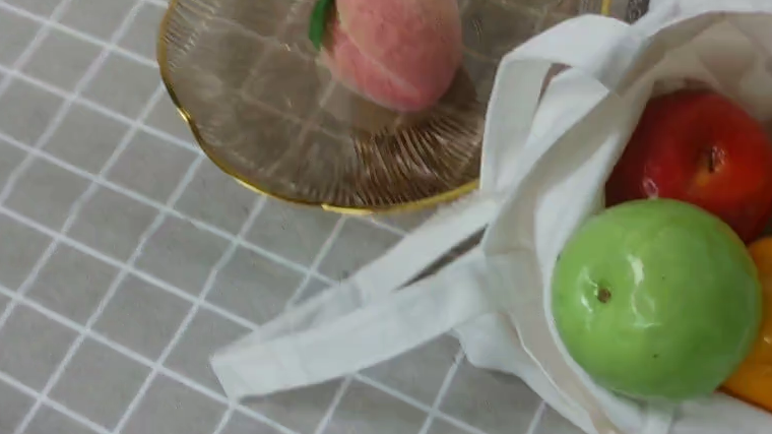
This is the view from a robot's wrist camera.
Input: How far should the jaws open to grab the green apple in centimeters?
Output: 7.9
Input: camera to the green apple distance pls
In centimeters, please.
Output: 33.4
